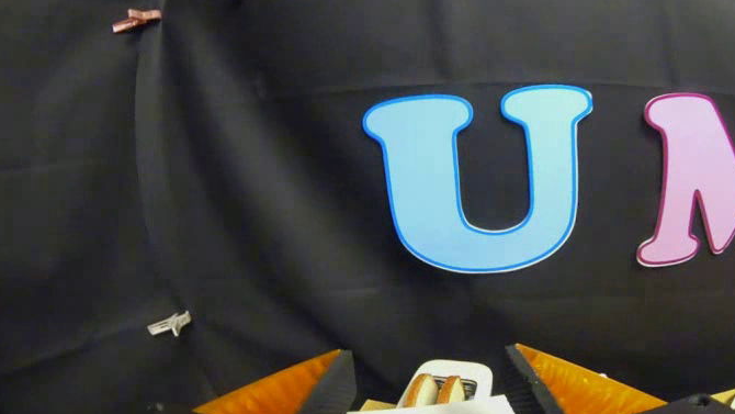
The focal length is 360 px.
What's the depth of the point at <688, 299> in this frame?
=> About 0.374 meters.
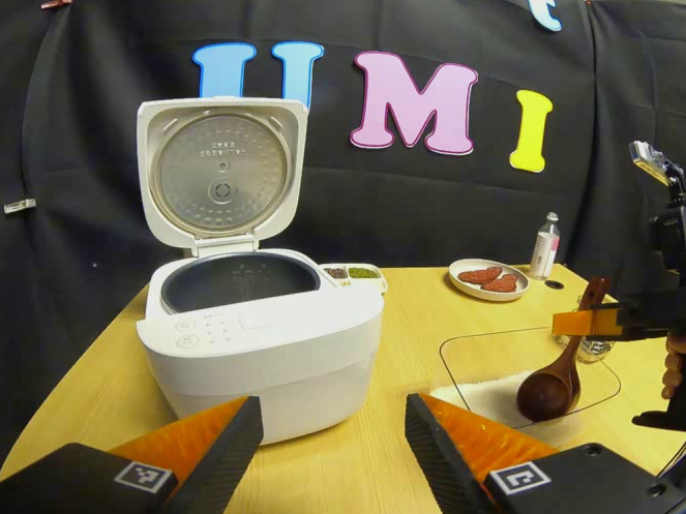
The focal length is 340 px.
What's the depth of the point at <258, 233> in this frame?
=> About 0.509 meters.
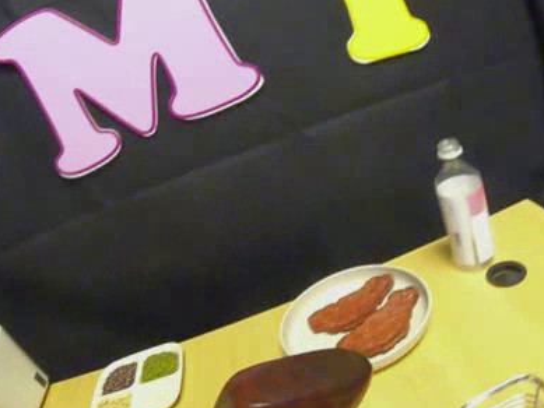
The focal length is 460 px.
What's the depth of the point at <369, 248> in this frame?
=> About 0.809 meters.
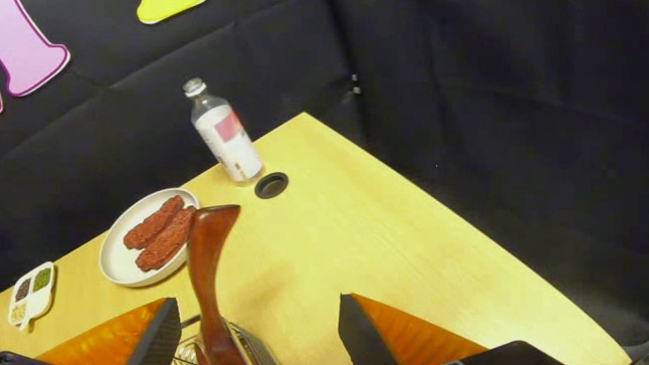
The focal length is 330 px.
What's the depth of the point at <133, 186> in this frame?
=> About 0.618 meters.
